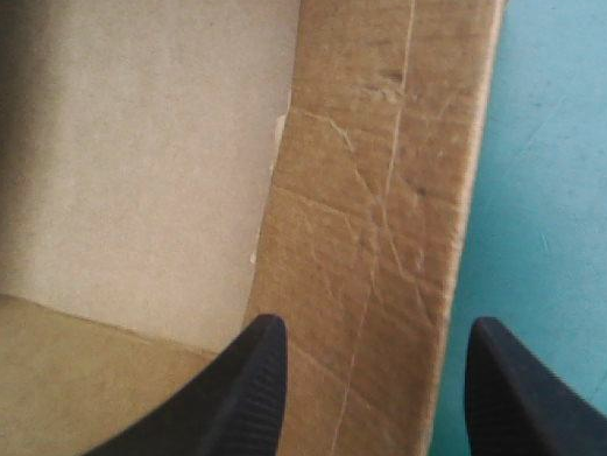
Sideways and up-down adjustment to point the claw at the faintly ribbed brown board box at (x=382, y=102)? 0.002 meters to the right / 0.041 meters up
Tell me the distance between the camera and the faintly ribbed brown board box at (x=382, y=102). 0.175 meters
